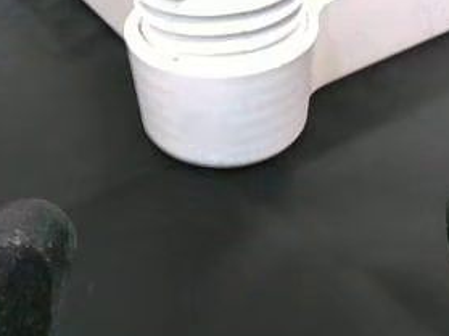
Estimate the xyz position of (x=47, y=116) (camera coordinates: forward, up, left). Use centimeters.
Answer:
(23.1, 1.9, 6.4)

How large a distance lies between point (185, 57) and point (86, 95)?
6.8 centimetres

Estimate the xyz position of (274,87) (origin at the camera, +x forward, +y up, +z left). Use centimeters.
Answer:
(19.0, 2.4, -1.4)

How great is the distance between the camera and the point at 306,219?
0.635ft

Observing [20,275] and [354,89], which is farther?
[354,89]

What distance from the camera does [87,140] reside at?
8.71 inches

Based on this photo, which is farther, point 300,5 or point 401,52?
point 401,52

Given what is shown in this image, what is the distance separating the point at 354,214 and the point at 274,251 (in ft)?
0.093

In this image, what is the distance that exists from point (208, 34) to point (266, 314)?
0.076m

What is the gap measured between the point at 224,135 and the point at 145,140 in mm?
35

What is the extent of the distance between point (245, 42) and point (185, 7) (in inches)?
0.75

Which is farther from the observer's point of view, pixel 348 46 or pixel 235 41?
pixel 348 46

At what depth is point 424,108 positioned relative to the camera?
231mm

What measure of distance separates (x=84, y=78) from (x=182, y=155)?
0.212 ft

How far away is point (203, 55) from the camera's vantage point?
0.182 m

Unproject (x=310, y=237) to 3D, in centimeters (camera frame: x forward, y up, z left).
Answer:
(18.9, -2.0, -2.4)

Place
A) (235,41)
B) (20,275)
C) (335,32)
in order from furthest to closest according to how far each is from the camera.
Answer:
1. (335,32)
2. (235,41)
3. (20,275)

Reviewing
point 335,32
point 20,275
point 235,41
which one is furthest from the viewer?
point 335,32

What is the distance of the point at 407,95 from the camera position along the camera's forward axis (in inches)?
9.31

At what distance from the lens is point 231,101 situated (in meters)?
0.189

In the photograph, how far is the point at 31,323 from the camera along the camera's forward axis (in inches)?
3.07

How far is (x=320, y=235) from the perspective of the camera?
189 millimetres

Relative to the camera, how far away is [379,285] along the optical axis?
0.175m
